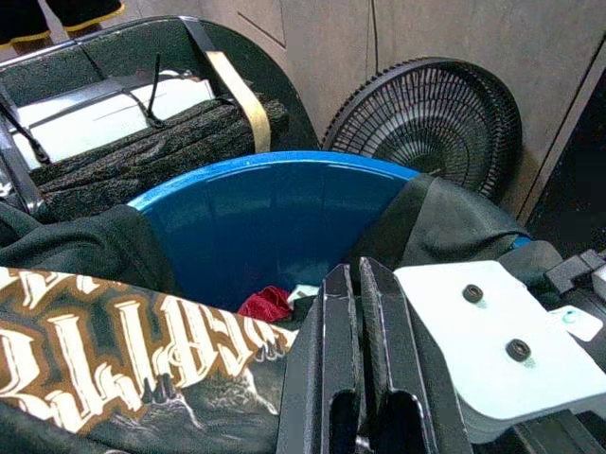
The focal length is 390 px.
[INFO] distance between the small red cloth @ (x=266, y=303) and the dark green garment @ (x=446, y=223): 18 centimeters
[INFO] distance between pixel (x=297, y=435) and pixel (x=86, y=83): 34 centimeters
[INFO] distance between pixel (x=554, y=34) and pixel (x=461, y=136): 17 centimeters
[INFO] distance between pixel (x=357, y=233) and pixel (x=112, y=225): 18 centimeters
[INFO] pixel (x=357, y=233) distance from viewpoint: 32 centimeters
